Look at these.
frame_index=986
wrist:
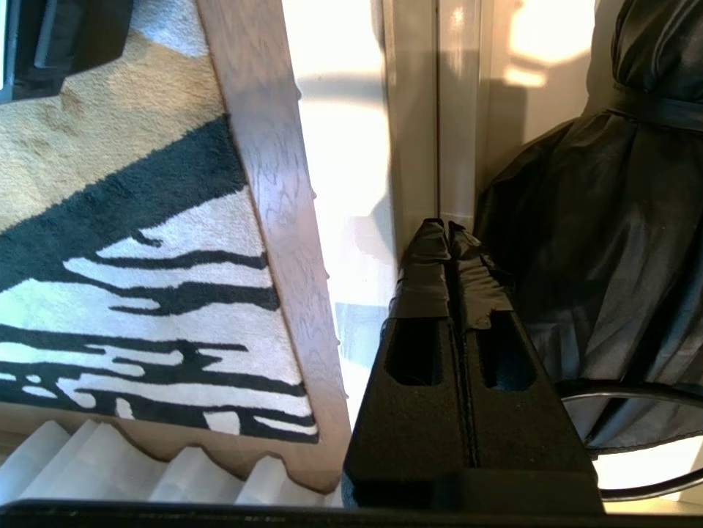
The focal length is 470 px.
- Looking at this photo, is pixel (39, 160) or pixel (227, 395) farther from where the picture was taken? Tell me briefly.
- I'd go with pixel (227, 395).
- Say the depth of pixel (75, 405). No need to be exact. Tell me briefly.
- Around 956 mm.
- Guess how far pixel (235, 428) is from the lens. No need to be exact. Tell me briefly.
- It's about 873 mm away.
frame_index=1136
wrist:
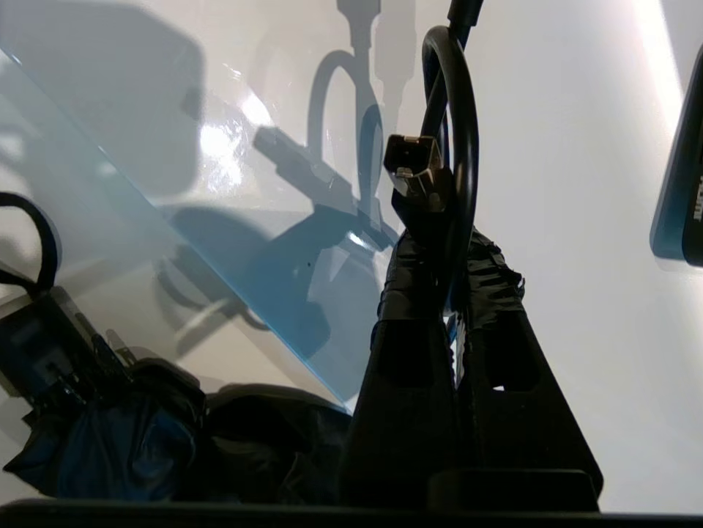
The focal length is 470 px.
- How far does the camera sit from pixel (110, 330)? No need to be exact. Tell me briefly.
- Around 268 mm.
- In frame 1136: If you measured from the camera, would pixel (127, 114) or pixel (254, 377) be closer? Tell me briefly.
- Pixel (127, 114) is closer.
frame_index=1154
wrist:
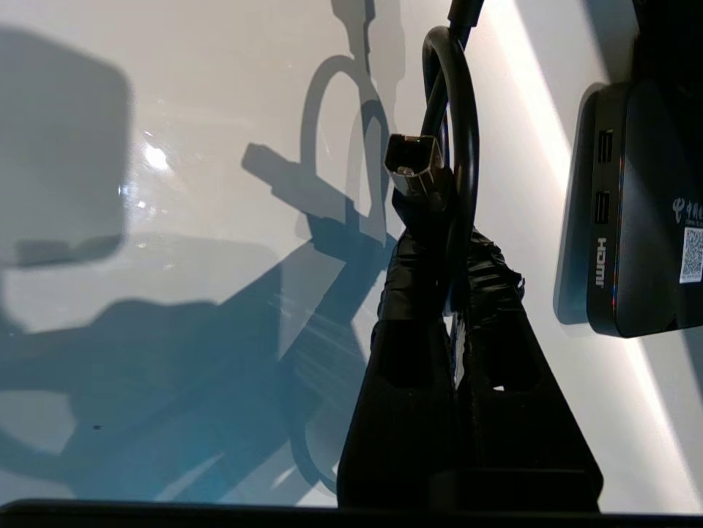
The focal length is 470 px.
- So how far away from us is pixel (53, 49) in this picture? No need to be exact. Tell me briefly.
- 102 mm.
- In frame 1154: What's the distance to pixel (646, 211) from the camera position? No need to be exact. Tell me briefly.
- 192 mm, roughly.
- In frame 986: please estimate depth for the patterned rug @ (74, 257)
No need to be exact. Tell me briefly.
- About 730 mm from the camera.
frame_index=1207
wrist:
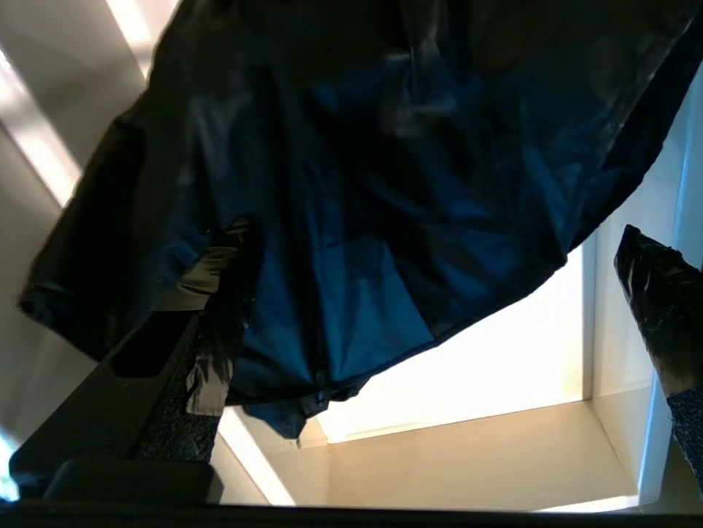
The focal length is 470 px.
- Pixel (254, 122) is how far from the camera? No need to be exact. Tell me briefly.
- The camera is 137 mm from pixel (254, 122).
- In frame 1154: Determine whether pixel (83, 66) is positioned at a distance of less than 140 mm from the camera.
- Yep
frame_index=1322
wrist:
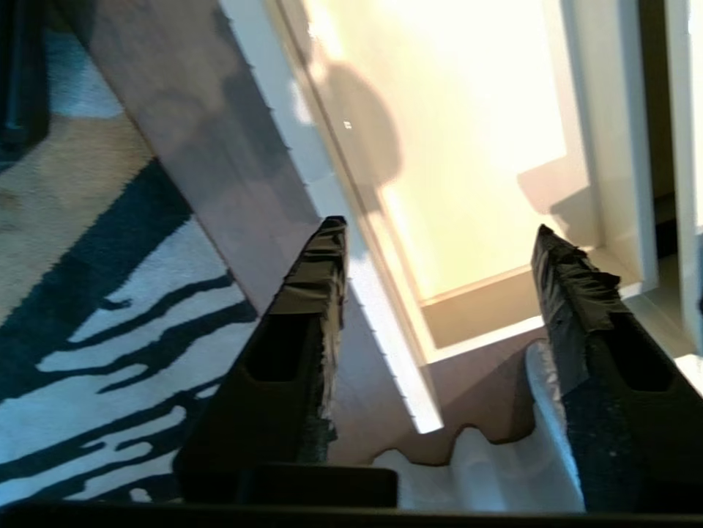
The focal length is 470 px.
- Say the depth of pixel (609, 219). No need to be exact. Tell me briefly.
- 382 mm, roughly.
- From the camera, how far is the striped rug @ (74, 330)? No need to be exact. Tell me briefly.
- The camera is 737 mm from the striped rug @ (74, 330).
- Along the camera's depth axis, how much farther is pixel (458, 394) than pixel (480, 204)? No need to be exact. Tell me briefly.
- Estimated 537 mm.
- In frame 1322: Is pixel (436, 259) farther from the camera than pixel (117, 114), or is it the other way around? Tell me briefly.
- I'd go with pixel (117, 114).
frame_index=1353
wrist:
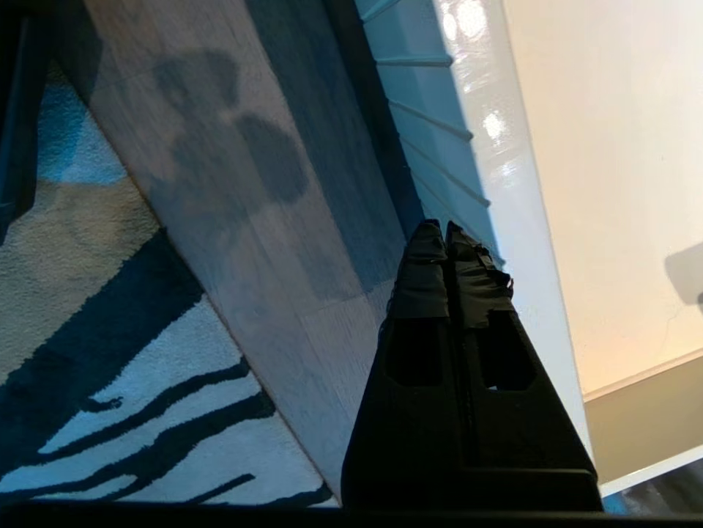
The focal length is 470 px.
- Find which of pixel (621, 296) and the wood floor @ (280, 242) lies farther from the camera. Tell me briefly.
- It would be the wood floor @ (280, 242).
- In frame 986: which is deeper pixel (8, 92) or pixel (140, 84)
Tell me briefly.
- My answer is pixel (140, 84).
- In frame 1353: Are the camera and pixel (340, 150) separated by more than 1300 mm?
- Nope
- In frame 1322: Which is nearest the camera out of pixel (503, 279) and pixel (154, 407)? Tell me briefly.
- Pixel (503, 279) is the nearer one.
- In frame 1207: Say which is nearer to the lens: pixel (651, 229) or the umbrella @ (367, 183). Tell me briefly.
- The nearer one is the umbrella @ (367, 183).
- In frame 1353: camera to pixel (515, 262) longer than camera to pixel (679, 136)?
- Nope
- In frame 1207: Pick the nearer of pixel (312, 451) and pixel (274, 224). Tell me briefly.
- That's pixel (274, 224).
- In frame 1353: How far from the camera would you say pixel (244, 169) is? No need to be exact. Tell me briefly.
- Approximately 531 mm.
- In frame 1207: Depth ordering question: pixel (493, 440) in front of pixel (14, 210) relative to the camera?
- Nope
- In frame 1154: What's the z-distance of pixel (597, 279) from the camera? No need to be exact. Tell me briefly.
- I'd estimate 192 mm.
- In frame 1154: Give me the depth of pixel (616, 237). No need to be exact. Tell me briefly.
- Depth: 186 mm.
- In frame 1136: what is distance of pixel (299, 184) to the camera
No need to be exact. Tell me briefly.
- About 250 mm.
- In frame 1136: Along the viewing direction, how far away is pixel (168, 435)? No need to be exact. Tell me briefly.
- Estimated at 244 mm.
